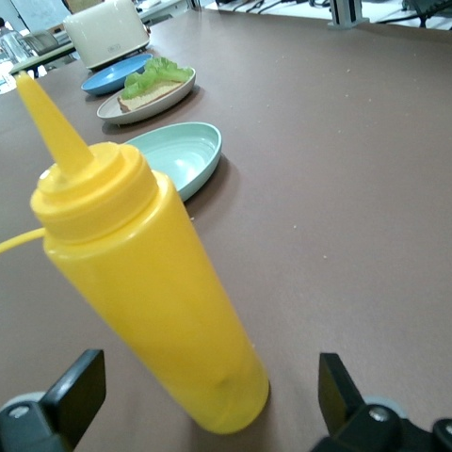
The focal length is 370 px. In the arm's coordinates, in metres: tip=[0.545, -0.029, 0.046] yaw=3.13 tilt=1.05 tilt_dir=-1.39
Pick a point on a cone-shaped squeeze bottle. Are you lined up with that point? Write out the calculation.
Cone-shaped squeeze bottle: pixel (121, 237)
Spot straight below the gripper: (215, 360)
Offset right in the image ≈ 0.004 m
Offset up in the image ≈ -0.011 m (measured parallel to the ground, though from here the point appears above the landing spot)
Image right, in the arm's axes = (cos(yaw), sin(yaw)) = (cos(3.13), sin(3.13)) = (-1.000, 0.012)
Image up, in the arm's axes = (-sin(yaw), cos(yaw)) = (-0.012, -1.000)
Move = offset right × image right + offset up × image up = 0.004 × (-1.000, 0.012) + (-0.011) × (-0.012, -1.000) = (-0.004, 0.011) m
New position = tip + move = (0.545, -0.029) + (-0.004, 0.011) = (0.541, -0.018) m
Distance to move = √((-0.004)² + 0.011²) = 0.012 m
Lined up (within 0.02 m)? 0.012 < 0.02, so yes
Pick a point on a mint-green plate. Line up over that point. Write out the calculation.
Mint-green plate: pixel (184, 151)
Spot straight below the gripper: (215, 360)
Offset right in the image ≈ -0.069 m
Offset up in the image ≈ 0.326 m
Image right, in the arm's axes = (cos(yaw), sin(yaw)) = (cos(3.13), sin(3.13)) = (-1.000, 0.012)
Image up, in the arm's axes = (-sin(yaw), cos(yaw)) = (-0.012, -1.000)
Move = offset right × image right + offset up × image up = -0.069 × (-1.000, 0.012) + 0.326 × (-0.012, -1.000) = (0.065, -0.327) m
New position = tip + move = (0.545, -0.029) + (0.065, -0.327) = (0.610, -0.356) m
Distance to move = √(0.065² + (-0.327)²) = 0.333 m
Lined up already (within 0.02 m)? 0.333 ≥ 0.02, so no
